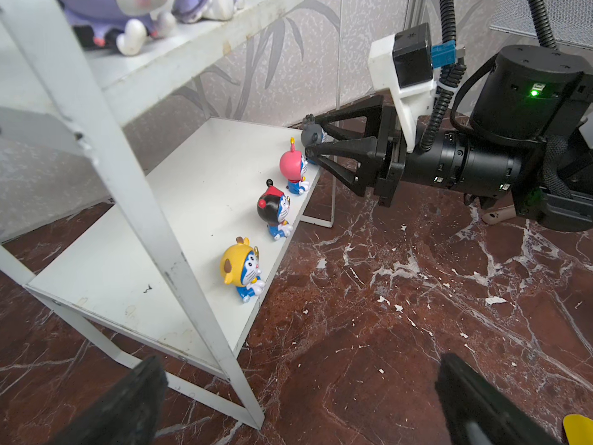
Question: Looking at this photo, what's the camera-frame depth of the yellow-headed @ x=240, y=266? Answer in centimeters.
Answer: 20.2 cm

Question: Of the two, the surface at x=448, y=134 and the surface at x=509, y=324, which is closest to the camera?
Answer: the surface at x=448, y=134

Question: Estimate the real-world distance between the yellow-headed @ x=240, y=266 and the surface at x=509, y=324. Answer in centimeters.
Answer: 36.6 cm

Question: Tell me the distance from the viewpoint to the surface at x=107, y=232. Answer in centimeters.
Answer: 28.4 cm

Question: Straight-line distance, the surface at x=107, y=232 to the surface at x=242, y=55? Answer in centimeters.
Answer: 47.2 cm

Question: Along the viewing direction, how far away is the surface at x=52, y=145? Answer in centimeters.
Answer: 7.7 cm

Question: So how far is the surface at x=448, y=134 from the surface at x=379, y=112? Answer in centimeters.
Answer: 7.1 cm

